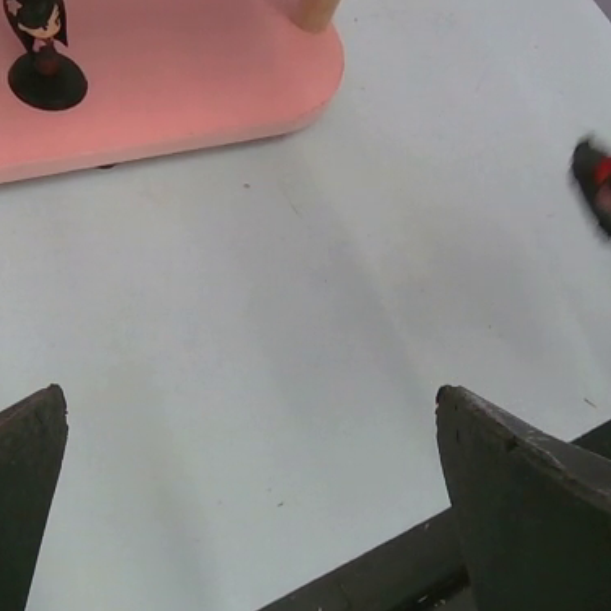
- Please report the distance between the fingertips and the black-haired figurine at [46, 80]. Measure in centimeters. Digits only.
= 31.9
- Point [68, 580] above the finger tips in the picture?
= no
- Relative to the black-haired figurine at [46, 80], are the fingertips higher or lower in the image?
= lower
